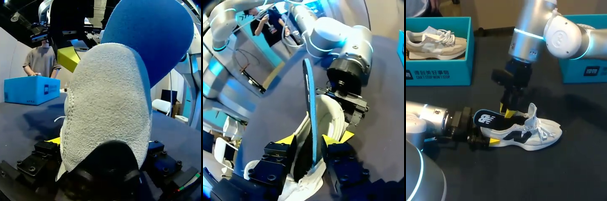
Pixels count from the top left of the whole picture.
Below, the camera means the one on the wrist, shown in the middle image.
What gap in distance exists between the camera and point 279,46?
1061 millimetres

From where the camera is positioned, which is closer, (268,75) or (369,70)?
(369,70)

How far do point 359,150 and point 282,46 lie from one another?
1372 millimetres

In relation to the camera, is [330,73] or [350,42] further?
[350,42]

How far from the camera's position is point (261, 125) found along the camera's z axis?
33.7 centimetres

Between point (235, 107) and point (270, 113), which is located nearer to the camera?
point (270, 113)

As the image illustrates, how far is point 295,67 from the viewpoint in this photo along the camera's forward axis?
17.14 inches

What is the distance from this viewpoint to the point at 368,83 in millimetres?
222

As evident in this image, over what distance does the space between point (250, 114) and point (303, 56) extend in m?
0.633

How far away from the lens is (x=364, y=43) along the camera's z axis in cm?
15.8

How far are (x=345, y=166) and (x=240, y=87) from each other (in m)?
0.771

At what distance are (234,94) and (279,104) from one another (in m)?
0.459

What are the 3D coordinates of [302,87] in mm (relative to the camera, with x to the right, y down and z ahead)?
(-3, -51, 336)

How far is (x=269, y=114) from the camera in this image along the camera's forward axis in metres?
0.344

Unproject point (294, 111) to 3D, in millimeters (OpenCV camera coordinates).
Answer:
(-32, 37, 296)

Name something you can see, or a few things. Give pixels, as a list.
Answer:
- insole (309, 96)
- shoe (330, 119)

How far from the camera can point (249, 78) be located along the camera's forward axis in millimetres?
1058

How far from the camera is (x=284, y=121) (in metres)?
0.293
